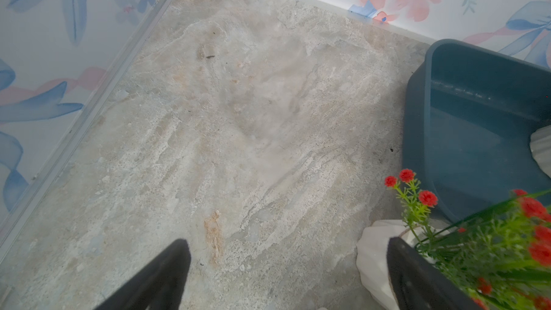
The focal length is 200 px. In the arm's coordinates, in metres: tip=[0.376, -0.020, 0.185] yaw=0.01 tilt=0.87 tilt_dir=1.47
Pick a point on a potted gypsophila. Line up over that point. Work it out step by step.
Potted gypsophila: pixel (500, 253)
Where the gripper would land: (271, 230)
Error right in the picture ≈ 0.126 m
Error up in the picture ≈ -0.007 m
Picture right, in the arm's axes = (cos(yaw), sin(yaw)) = (cos(0.01), sin(0.01)) = (1.000, 0.010)
Picture up, in the arm's axes = (-sin(yaw), cos(yaw)) = (-0.010, 1.000)
Move = error right × picture right + error up × picture up = 0.126 × (1.000, 0.010) + (-0.007) × (-0.010, 1.000) = (0.126, -0.006) m
New position = tip + move = (0.376, -0.020) + (0.126, -0.006) = (0.502, -0.026) m
Length of the move = √(0.126² + (-0.006)²) = 0.126 m
Lined up to begin with (within 0.02 m)? 0.126 ≥ 0.02, so no
